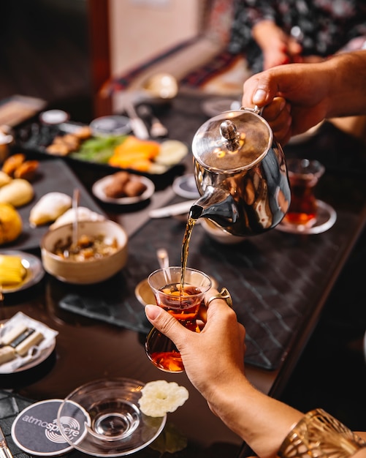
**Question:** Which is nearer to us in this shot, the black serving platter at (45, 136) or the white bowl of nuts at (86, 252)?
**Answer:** I'd say the white bowl of nuts.

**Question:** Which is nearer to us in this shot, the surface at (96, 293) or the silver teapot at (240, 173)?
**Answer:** I'd say the silver teapot at (240, 173).

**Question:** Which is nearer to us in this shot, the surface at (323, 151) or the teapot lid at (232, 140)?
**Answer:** I'd say the teapot lid at (232, 140).

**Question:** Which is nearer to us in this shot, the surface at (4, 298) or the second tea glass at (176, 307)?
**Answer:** I'd say the second tea glass at (176, 307).

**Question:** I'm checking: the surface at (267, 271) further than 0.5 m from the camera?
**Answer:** yes

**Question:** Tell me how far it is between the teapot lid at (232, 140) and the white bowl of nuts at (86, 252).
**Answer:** ~12.9 in

